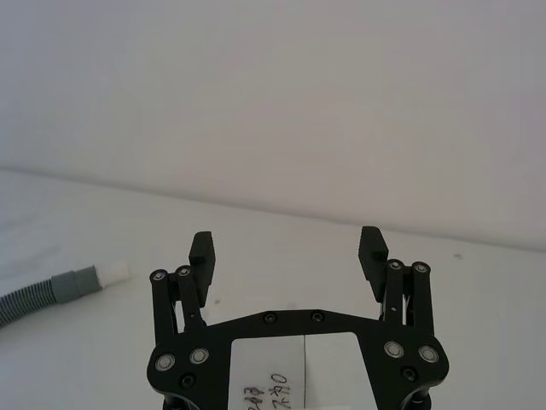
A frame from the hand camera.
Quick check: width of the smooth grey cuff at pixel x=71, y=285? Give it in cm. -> It measures about 2.9 centimeters.
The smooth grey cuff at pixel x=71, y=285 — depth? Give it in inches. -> Roughly 13.7 inches.
